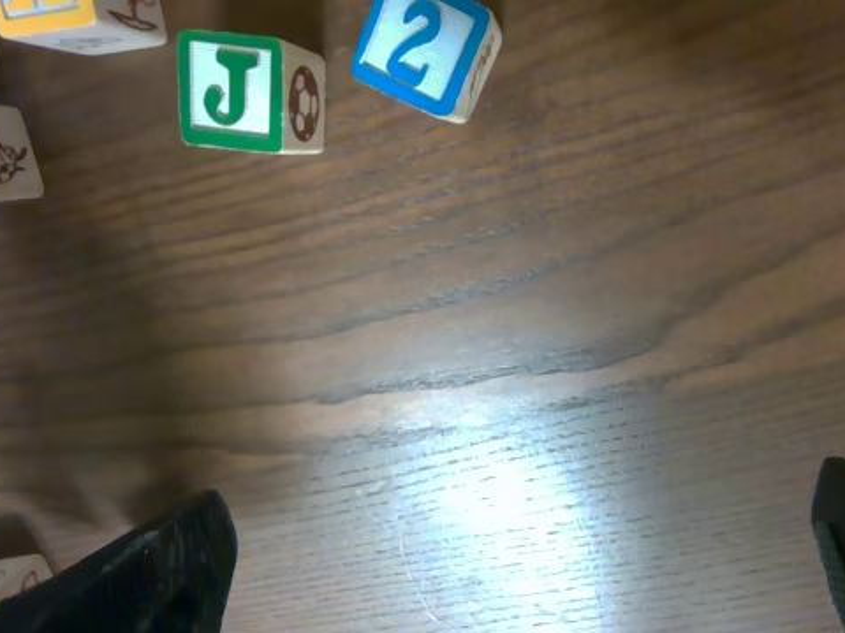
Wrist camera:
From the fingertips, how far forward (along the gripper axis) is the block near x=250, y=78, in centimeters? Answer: Moving straight along its axis, the tool tip reaches the level of the block near x=250, y=78 after 9.3cm.
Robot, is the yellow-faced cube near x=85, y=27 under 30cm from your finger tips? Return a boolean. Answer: true
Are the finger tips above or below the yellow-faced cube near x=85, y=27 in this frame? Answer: The finger tips appear below the yellow-faced cube near x=85, y=27 in the frame.
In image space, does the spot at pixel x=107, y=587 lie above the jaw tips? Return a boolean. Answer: False.
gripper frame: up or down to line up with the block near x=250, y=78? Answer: For pointing at the block near x=250, y=78, the required vertical shift in the tool frame is up.
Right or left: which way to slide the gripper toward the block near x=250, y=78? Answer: The side of the gripper that the block near x=250, y=78 is on is the left.
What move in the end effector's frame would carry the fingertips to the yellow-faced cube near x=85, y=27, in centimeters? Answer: The TCP reaches the yellow-faced cube near x=85, y=27 after a tool-frame translation of 11.5cm left, 7.8cm up and 10.0cm forward.
